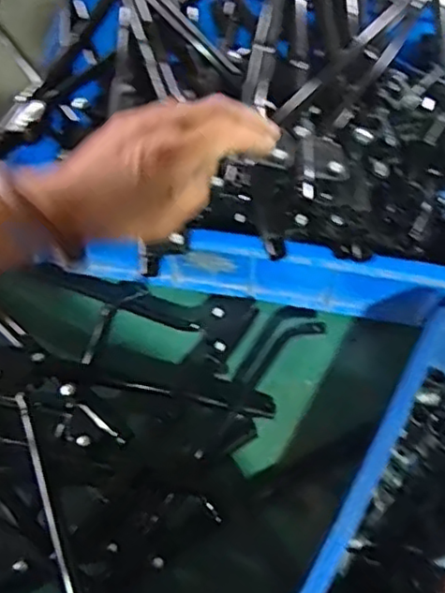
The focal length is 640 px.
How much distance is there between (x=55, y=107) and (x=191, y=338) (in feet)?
0.922

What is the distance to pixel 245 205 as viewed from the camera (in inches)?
25.72

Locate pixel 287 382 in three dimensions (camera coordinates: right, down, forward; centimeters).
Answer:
(7.2, 9.5, 71.2)

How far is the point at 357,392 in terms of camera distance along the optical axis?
70.0 cm

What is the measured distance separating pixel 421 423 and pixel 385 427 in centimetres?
13.0

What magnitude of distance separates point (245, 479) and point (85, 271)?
292 mm

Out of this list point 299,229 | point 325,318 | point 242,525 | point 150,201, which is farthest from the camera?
point 325,318

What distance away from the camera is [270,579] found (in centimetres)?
63.1

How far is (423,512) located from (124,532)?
292mm

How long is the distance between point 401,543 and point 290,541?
107mm

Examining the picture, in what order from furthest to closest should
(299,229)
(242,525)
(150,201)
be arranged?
(242,525) > (299,229) > (150,201)

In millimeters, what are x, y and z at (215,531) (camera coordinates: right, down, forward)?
(-6, 231, 644)

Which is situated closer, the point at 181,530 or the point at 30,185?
the point at 30,185

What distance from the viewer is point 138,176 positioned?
0.388m

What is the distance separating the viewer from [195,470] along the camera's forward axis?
25.66 inches

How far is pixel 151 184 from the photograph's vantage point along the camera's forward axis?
389 mm

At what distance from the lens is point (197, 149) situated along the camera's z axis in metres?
0.380

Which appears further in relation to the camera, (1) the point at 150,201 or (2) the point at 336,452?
(2) the point at 336,452

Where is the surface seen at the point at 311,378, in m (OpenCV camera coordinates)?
(0.099, 0.092, 0.716)

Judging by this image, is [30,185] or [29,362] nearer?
[30,185]

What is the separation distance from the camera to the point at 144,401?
2.243 feet

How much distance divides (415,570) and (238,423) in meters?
0.222

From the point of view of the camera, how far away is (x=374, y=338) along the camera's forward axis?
0.724 m
